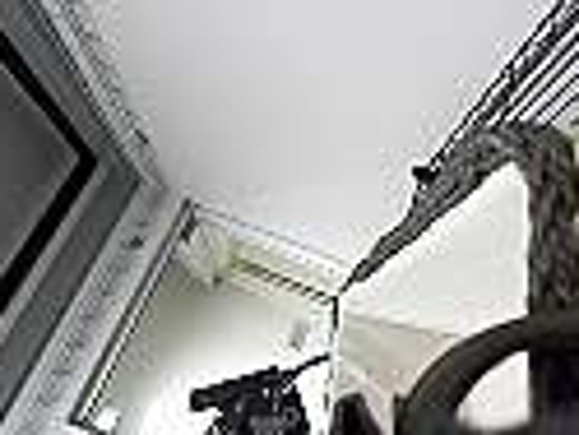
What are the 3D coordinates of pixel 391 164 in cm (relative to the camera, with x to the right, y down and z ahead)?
(23.7, -12.3, 92.5)

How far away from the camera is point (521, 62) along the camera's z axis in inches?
22.19

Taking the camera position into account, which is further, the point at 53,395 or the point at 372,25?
the point at 53,395

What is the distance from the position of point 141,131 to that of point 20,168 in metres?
0.553

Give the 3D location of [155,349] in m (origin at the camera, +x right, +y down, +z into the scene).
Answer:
(-0.899, 0.889, 2.767)

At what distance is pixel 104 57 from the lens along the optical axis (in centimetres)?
101.4

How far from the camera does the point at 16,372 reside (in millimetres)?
1409

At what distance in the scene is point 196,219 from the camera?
1.824 metres

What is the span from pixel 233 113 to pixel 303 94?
231 millimetres

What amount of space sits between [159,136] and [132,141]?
12.8 cm

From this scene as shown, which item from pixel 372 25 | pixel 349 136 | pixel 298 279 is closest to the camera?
pixel 372 25

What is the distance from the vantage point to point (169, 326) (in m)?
2.825

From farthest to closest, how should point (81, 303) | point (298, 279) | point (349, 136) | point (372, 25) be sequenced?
point (298, 279), point (81, 303), point (349, 136), point (372, 25)

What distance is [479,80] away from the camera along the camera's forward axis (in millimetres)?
623

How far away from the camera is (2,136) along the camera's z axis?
1392 millimetres

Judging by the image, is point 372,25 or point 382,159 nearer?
point 372,25

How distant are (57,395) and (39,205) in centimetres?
70.8

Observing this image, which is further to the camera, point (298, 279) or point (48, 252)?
point (298, 279)

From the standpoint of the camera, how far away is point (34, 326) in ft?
4.800

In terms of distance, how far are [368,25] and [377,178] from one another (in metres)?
0.441

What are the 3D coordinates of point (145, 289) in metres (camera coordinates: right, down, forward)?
(-0.552, 0.278, 1.593)

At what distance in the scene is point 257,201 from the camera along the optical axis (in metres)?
1.430

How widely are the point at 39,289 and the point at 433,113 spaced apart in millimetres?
1471
